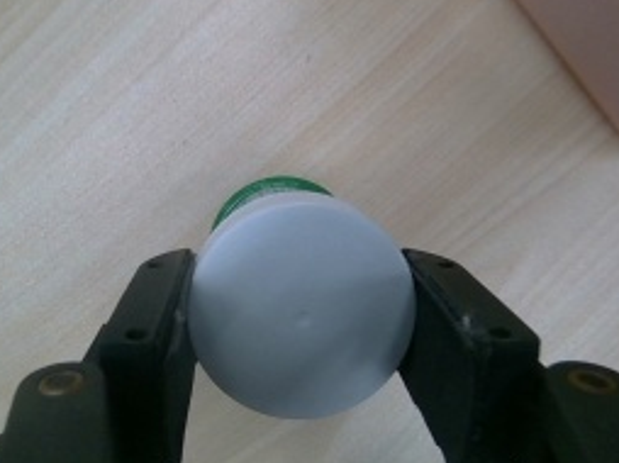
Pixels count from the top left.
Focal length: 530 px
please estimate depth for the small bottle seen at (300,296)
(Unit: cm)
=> 9
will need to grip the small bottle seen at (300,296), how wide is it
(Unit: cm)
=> 4
